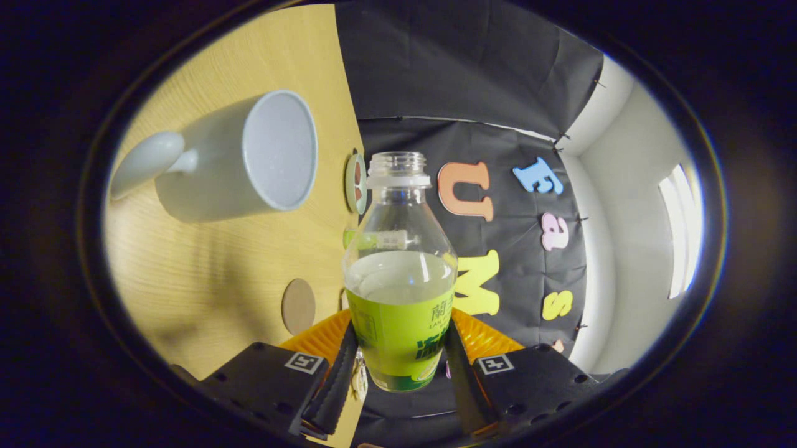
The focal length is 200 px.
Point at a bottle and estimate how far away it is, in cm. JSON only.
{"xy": [400, 275], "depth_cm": 9.2}
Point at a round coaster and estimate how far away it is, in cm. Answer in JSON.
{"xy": [294, 321], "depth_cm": 24.6}
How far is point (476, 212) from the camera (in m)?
0.880
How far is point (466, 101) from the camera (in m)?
0.793
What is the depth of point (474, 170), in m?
0.916
